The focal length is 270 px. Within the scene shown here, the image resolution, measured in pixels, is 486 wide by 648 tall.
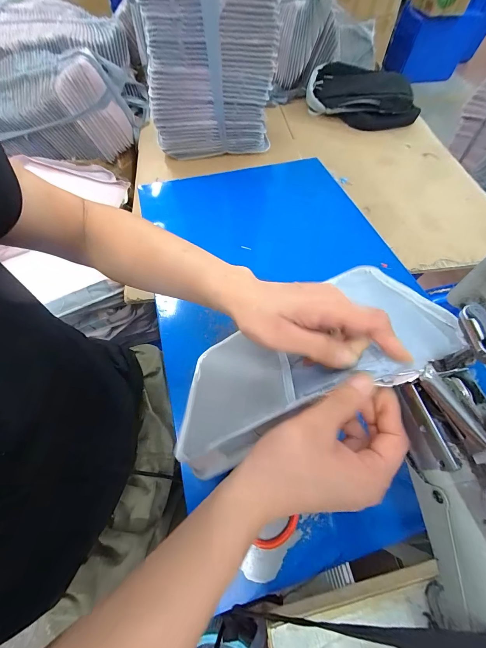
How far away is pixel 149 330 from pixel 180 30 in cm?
72.0

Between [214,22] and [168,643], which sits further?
[214,22]

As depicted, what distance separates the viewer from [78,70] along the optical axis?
2.375 feet

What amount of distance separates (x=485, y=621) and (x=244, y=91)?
3.218 feet

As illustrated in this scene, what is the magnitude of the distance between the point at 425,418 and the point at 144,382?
1.405 ft

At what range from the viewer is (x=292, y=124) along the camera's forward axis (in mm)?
974

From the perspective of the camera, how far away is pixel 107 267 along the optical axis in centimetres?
33.1

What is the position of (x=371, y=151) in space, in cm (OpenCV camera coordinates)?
(43.4, -58.4, 91.0)

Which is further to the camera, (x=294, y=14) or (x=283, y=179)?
(x=294, y=14)

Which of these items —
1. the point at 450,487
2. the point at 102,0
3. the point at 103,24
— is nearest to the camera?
the point at 450,487

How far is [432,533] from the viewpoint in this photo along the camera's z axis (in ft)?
0.732

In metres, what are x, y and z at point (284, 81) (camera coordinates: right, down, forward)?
(0.164, -0.957, 1.062)

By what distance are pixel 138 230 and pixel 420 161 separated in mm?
994

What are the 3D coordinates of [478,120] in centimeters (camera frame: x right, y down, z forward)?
(131.9, -113.6, 150.2)

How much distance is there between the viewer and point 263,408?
10.57 inches

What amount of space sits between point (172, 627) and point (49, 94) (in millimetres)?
1123

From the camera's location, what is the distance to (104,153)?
0.882 metres

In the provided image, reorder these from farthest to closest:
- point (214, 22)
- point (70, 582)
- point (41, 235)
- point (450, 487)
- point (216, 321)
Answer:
1. point (214, 22)
2. point (216, 321)
3. point (70, 582)
4. point (41, 235)
5. point (450, 487)

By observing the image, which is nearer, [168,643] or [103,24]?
[168,643]

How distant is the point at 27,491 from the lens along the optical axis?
225 millimetres

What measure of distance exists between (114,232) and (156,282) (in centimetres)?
7.1

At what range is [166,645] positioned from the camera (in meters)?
0.164

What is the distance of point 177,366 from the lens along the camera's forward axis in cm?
50.4
